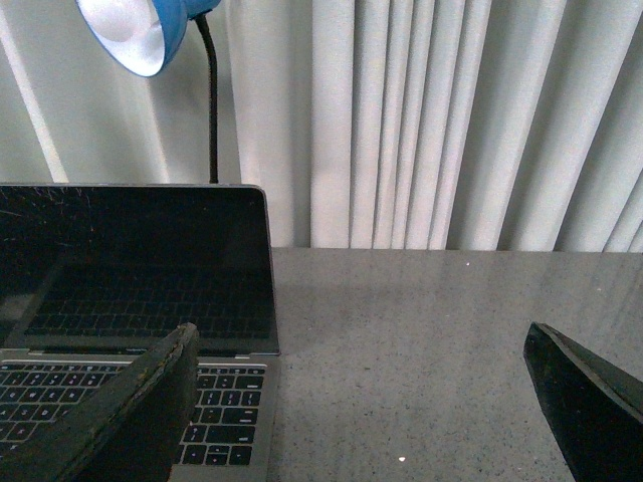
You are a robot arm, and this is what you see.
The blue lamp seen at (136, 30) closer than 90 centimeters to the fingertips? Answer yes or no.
Yes

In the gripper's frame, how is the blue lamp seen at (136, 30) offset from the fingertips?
Left by 17.8 centimeters / up by 5.9 centimeters / forward by 33.3 centimeters

